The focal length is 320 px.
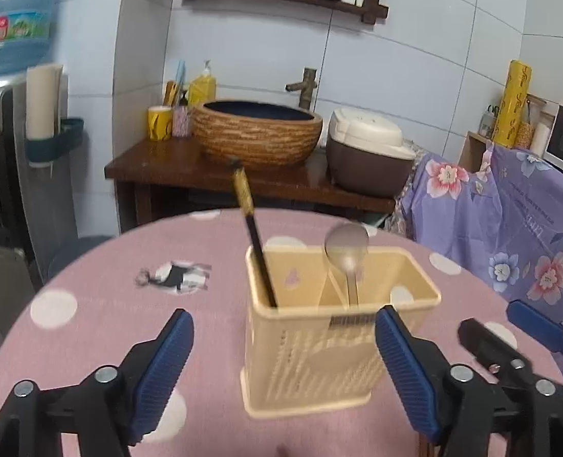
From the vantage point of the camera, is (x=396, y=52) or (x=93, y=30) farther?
(x=396, y=52)

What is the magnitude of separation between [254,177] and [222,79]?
1.731ft

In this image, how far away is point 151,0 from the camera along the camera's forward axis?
0.732 metres

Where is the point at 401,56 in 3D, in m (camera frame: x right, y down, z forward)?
(0.458, -0.665, 1.017)

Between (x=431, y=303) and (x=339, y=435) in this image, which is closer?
(x=431, y=303)

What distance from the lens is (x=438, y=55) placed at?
1.004 metres

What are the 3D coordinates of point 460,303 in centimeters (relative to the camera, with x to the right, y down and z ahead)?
(29.9, 12.5, 45.4)

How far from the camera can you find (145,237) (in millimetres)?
487

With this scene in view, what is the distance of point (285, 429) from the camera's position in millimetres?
253

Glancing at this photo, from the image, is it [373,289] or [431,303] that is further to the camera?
[373,289]

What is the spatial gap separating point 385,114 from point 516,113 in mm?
544

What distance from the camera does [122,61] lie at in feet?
2.286

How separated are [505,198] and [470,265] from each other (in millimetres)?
359

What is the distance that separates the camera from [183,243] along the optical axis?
49.0 cm

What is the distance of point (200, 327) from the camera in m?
0.351

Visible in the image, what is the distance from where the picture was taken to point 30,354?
249 mm

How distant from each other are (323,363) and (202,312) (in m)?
0.197
